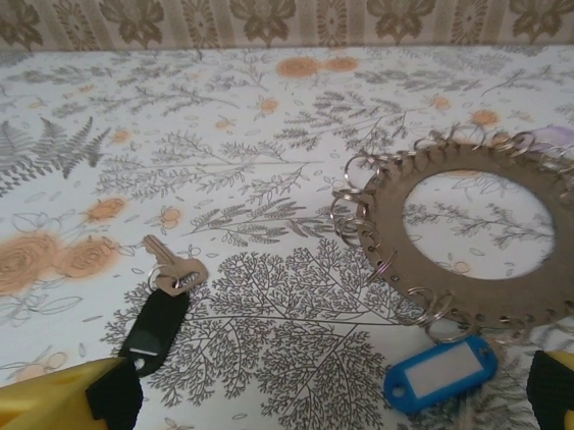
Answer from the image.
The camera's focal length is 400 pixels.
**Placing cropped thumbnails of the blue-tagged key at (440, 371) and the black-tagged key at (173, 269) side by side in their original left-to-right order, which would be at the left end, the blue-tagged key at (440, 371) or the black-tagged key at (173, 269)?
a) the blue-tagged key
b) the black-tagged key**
b) the black-tagged key

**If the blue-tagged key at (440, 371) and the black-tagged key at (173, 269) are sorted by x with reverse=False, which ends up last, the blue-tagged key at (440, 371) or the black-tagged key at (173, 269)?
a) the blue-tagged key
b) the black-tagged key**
a) the blue-tagged key

